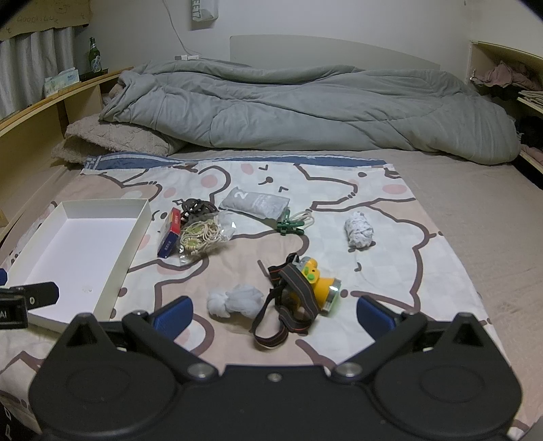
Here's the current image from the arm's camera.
Q1. The grey pouch is the destination. Which way should the fluffy white puff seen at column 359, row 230 be pushed: left or right?
A. left
B. right
A1. A

Q2. In this gripper camera view, is the fluffy white puff too wide to fit between fingers that open to 2.8 cm?
A. No
B. Yes
A2. B

